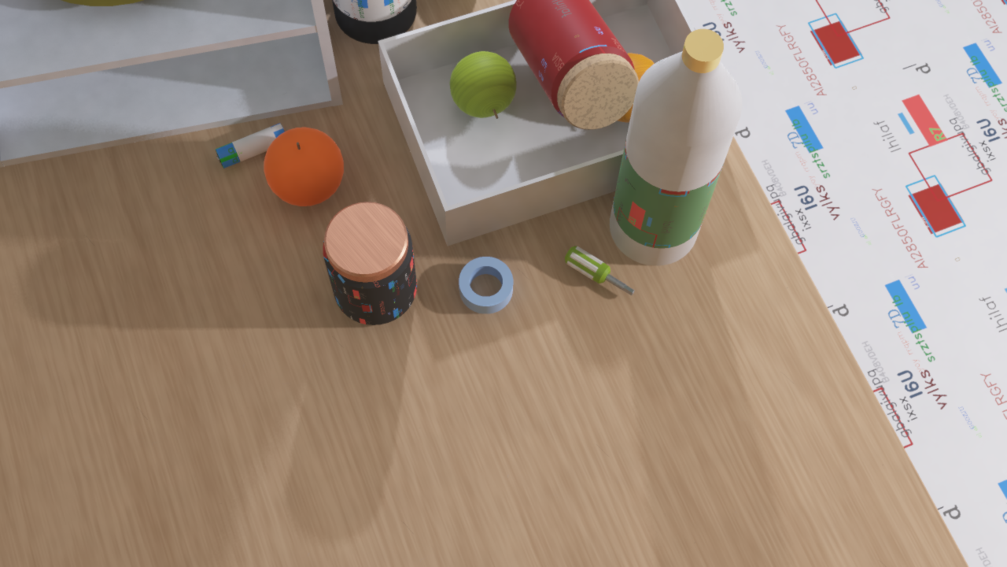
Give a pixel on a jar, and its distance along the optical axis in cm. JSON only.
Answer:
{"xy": [575, 60], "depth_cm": 115.9}

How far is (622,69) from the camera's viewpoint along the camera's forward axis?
116.2cm

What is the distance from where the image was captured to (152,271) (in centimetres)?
122.1

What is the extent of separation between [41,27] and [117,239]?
212 mm

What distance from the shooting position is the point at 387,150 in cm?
127.9

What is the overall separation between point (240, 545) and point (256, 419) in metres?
0.116

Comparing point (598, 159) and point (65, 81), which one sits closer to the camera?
point (598, 159)

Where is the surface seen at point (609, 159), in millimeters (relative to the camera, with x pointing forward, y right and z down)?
(1195, 100, -117)

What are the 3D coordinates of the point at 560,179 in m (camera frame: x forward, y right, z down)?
(1.195, 0.054, -0.099)

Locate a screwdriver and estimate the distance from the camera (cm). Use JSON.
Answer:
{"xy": [593, 268], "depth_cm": 120.7}

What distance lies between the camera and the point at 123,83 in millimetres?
1294

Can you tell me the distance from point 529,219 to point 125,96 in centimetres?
43.2

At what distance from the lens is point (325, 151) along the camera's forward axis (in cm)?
120.3

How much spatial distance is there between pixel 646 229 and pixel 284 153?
349mm

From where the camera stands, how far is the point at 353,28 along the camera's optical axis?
4.307ft

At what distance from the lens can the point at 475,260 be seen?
1210 mm

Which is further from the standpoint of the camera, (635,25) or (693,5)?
(693,5)

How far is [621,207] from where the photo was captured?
1.176 meters

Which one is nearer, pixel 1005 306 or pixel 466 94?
pixel 466 94
